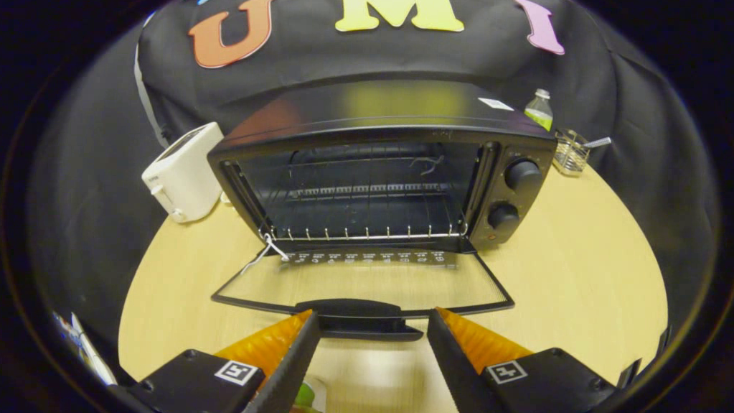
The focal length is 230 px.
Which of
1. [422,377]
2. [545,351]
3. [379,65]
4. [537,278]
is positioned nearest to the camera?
[545,351]

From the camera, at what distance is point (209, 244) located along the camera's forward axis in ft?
1.105

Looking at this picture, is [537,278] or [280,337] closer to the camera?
[280,337]

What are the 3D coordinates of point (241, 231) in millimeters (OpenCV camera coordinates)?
(-221, 46, 361)

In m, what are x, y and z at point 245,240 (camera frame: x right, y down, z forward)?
(-0.200, 0.061, 0.339)

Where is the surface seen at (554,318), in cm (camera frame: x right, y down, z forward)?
(23.7, 15.6, 18.0)

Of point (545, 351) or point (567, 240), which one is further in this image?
point (567, 240)

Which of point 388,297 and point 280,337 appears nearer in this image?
point 280,337

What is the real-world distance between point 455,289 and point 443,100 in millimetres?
250

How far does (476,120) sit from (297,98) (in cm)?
23.8

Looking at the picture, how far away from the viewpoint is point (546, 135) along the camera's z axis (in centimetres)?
15.0

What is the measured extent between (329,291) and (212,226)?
0.972ft

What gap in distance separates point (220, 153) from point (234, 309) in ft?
0.711

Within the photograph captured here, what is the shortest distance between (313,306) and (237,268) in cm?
20.3

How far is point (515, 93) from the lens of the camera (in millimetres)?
557

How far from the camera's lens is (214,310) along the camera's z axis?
0.231 metres

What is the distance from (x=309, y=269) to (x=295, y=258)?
31 mm

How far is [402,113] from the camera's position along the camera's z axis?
0.184 meters

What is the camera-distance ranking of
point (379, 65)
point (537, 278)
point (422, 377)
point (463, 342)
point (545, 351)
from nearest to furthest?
point (545, 351), point (463, 342), point (422, 377), point (537, 278), point (379, 65)

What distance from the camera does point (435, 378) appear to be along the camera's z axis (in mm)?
156

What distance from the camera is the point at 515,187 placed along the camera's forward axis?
17.7cm

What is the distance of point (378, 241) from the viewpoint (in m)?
0.285

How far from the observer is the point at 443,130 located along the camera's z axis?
16.0cm
